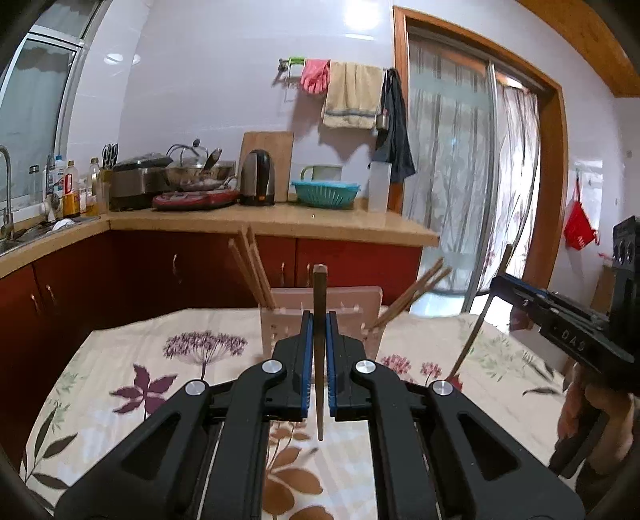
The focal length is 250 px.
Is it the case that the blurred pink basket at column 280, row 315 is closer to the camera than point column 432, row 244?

Yes.

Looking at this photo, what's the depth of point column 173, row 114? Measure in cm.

104.4 centimeters.

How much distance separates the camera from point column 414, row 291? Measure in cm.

31.4 centimeters.

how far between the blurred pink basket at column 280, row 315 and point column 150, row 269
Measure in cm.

68.0 centimeters.

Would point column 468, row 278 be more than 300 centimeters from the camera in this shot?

No.

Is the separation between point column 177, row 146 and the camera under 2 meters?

Yes.

